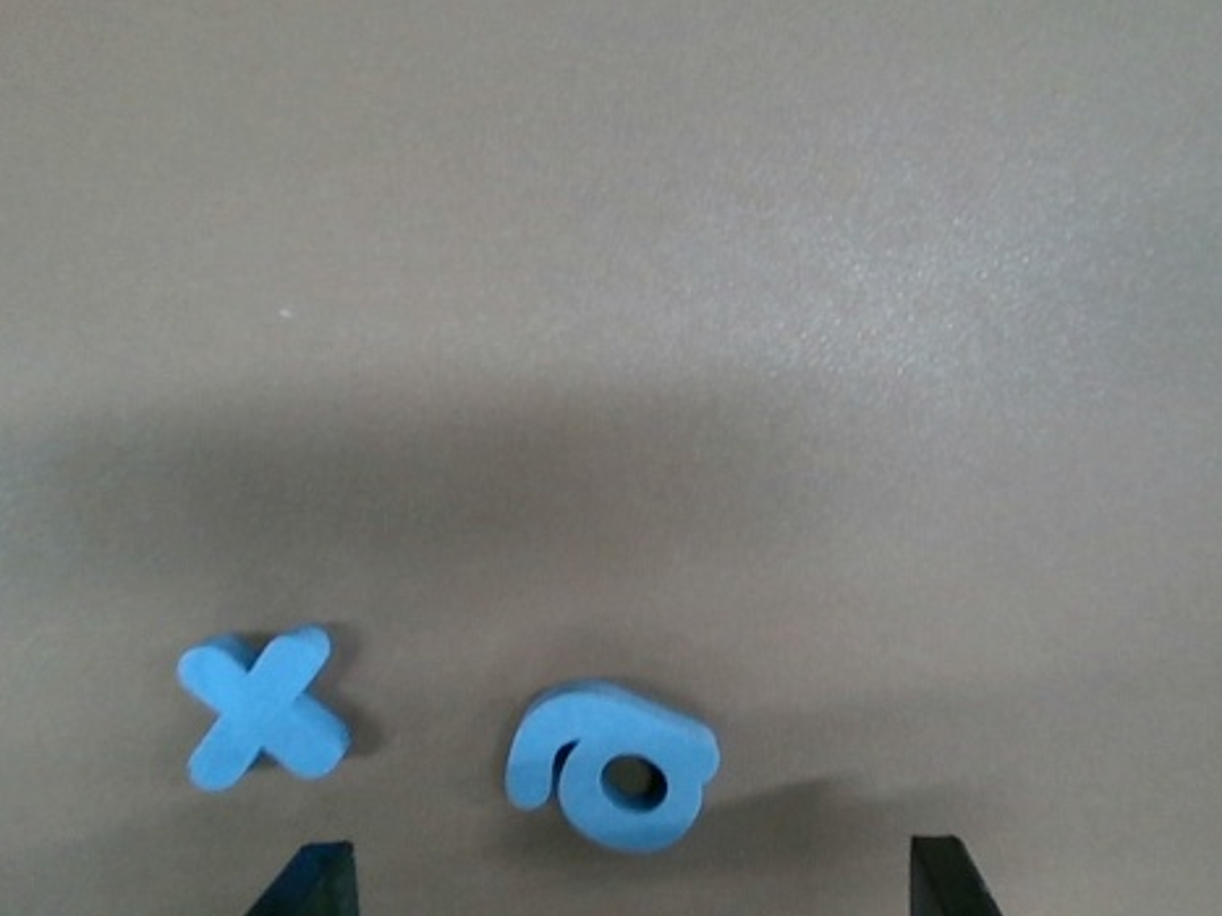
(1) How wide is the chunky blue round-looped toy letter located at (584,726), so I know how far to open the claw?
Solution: 32 mm.
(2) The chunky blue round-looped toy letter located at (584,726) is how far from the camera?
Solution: 168 mm.
